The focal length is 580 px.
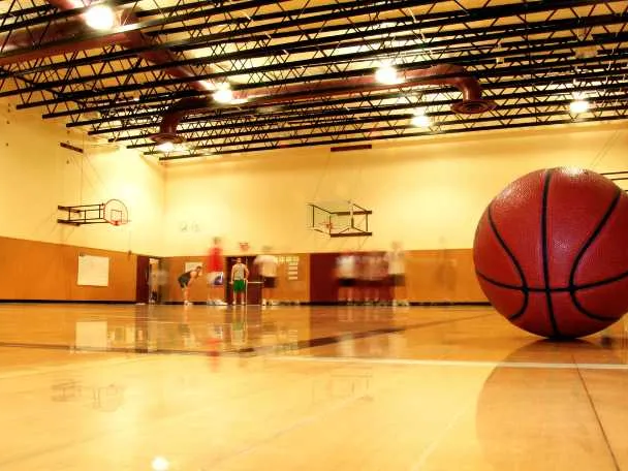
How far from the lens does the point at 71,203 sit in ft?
68.7

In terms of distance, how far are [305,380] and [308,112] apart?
18212 millimetres

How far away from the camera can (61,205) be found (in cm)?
2058

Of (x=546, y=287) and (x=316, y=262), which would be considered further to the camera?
(x=316, y=262)

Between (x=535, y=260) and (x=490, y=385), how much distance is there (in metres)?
1.74

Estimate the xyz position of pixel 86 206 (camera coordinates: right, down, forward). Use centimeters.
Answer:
(-826, -107, 2134)

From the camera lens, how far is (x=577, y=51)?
14.9m

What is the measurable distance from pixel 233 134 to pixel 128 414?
21.0m

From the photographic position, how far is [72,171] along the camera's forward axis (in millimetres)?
20985

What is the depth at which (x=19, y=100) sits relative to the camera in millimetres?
19029

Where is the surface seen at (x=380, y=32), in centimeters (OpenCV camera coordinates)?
(148, -449, 1291)

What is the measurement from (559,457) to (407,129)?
21839 mm

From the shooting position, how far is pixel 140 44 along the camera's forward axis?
1419cm

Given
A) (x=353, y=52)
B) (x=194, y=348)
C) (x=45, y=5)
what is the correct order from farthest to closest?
(x=353, y=52) → (x=45, y=5) → (x=194, y=348)

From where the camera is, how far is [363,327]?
560 cm

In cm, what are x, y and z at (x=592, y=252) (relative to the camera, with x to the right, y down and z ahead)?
(158, 10, 329)

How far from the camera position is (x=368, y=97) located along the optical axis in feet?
58.2

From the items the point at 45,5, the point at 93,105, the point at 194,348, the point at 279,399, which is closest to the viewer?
the point at 279,399

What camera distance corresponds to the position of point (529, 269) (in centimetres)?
339

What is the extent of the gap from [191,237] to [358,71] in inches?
498

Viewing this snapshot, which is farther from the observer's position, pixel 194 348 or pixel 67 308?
pixel 67 308

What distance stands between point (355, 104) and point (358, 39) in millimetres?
5137

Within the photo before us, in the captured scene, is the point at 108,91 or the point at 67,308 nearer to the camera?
the point at 67,308
